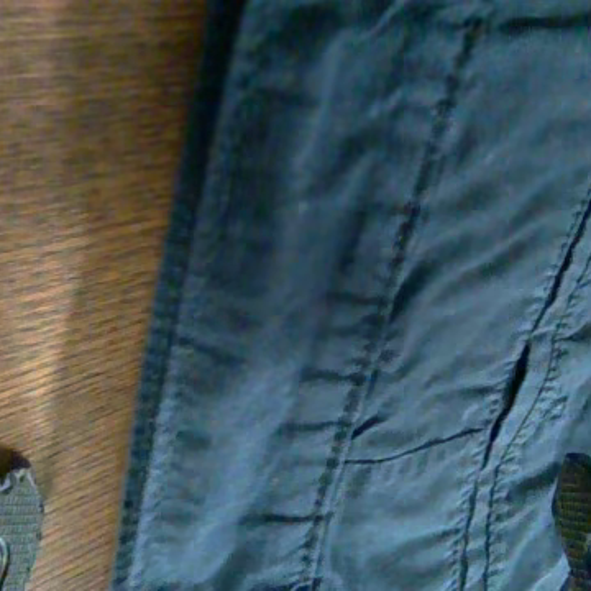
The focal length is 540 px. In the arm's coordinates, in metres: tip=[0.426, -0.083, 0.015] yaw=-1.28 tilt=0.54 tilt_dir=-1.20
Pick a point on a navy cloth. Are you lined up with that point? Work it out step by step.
Navy cloth: pixel (493, 278)
Where the gripper would land: (239, 414)
Gap right in the picture ~ 0.076 m
Gap up in the picture ~ 0.016 m
Picture right, in the arm's axes = (cos(yaw), sin(yaw)) = (cos(-1.28), sin(-1.28)) = (0.287, -0.958)
Picture up, in the arm's axes = (-sin(yaw), cos(yaw)) = (0.958, 0.287)
Move = gap right * picture right + gap up * picture up = 0.076 * (0.287, -0.958) + 0.016 * (0.958, 0.287) = (0.037, -0.068) m
Goal = tip + move = (0.426, -0.083) + (0.037, -0.068) = (0.463, -0.151) m
Distance to move = sqrt(0.037**2 + (-0.068)**2) = 0.077 m
Lined up (within 0.02 m)? 0.077 >= 0.02, so no
